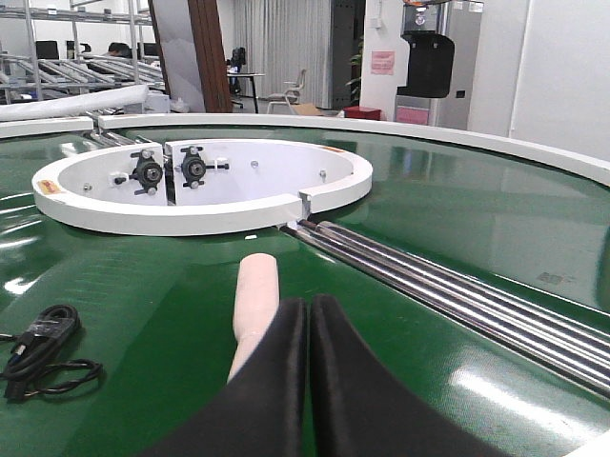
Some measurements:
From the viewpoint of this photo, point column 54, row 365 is 395 millimeters away.
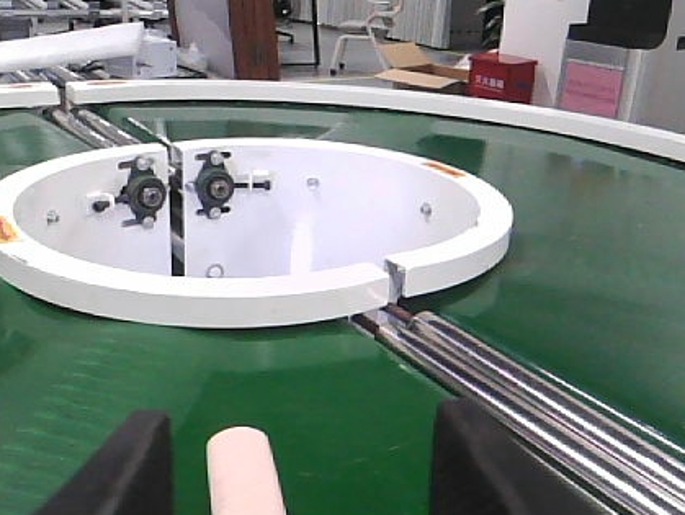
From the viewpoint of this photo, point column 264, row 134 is 1475 millimeters away.
